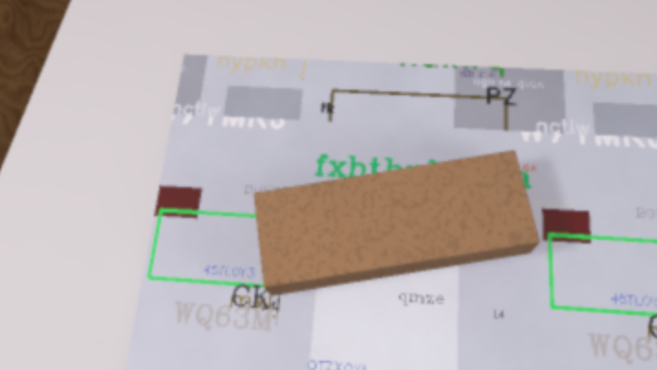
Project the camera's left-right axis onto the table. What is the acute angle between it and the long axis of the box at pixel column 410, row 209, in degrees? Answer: 8
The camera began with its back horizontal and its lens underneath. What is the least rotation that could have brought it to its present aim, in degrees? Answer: 19
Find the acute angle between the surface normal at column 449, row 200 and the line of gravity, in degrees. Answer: 0
